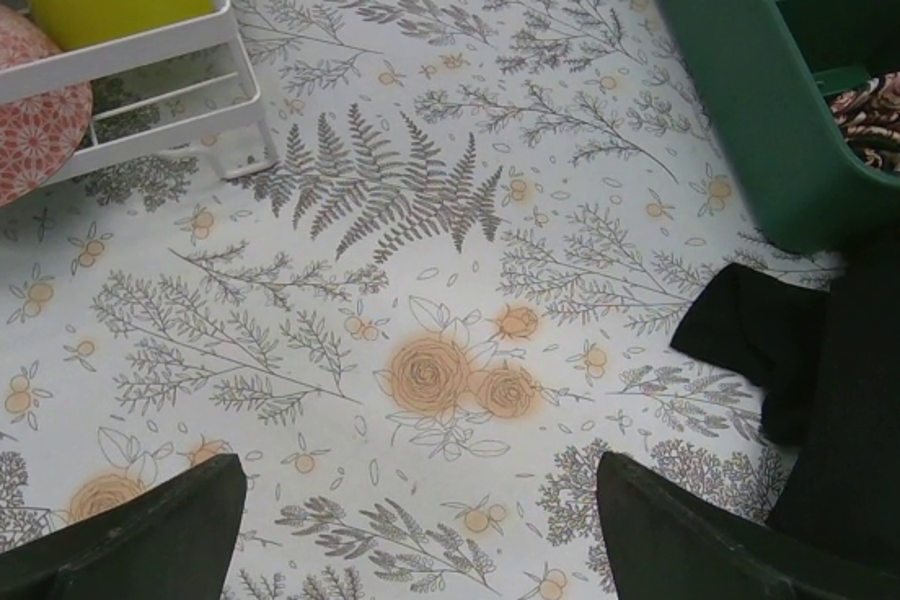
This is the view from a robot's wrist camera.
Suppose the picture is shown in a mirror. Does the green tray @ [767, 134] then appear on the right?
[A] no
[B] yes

A

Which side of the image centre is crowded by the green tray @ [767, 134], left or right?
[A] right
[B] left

A

